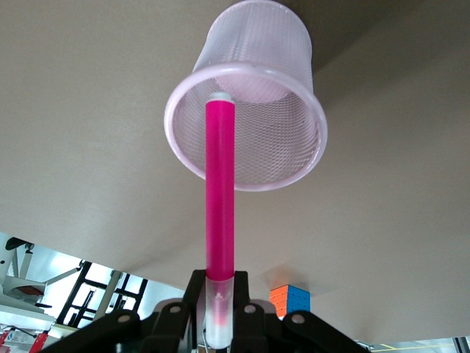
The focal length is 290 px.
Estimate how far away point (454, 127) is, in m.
0.24
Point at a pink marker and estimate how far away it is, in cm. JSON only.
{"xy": [219, 107], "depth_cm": 13.3}
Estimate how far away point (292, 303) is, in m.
0.56
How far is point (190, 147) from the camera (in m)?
0.17
